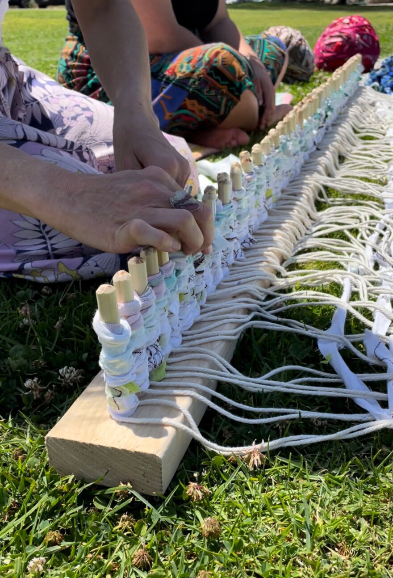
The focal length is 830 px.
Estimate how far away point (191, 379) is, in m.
0.829
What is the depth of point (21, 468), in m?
0.788
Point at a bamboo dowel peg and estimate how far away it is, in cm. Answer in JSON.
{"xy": [107, 304], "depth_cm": 74.6}
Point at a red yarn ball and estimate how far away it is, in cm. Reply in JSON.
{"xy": [347, 43], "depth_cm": 201.6}
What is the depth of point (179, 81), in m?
1.363
